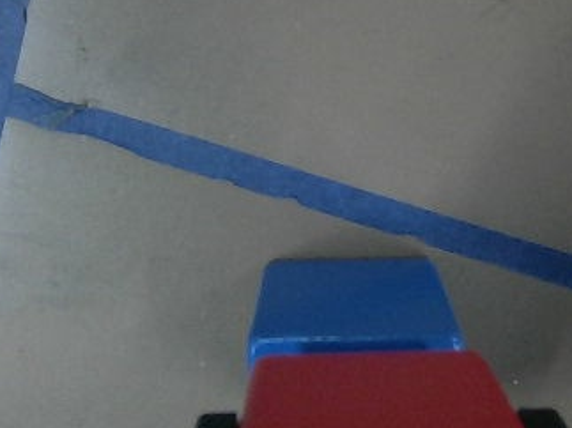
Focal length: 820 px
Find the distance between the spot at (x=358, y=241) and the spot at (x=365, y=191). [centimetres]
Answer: 1.5 cm
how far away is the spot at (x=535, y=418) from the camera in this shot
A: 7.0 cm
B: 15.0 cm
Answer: B: 15.0 cm
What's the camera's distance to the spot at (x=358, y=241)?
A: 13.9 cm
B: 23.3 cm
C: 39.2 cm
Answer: B: 23.3 cm
